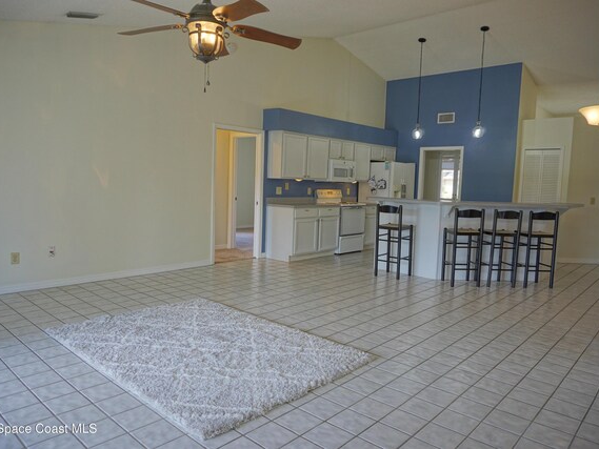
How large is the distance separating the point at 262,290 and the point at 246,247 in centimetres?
326

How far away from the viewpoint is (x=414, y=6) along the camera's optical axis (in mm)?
5828

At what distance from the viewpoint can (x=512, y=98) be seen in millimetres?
8111

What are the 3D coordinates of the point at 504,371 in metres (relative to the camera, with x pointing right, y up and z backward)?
(1.42, -1.02, -3.10)

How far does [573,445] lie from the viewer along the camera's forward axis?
7.37 feet

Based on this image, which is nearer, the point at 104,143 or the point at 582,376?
the point at 582,376

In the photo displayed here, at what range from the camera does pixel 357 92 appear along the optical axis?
8869 mm

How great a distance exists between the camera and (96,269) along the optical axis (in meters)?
5.27

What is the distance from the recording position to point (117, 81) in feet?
17.1

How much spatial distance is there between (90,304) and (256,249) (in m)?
3.27

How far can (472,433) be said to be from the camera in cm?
231

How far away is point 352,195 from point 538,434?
6.95 meters

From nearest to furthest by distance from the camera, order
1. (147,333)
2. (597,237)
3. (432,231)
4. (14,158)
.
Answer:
(147,333) → (14,158) → (432,231) → (597,237)

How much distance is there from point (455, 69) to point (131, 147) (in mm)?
6344

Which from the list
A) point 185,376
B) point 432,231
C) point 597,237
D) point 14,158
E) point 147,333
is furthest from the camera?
point 597,237

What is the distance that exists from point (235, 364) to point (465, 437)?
1468 mm

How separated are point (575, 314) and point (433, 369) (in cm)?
240

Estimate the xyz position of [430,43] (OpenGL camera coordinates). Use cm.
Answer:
(232, 322, -795)

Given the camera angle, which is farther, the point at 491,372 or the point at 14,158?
the point at 14,158

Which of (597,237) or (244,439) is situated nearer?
(244,439)

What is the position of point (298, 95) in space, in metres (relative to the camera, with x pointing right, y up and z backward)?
(-0.02, 2.22, -7.63)

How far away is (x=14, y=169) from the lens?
4.52 metres

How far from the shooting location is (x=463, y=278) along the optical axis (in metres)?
6.13
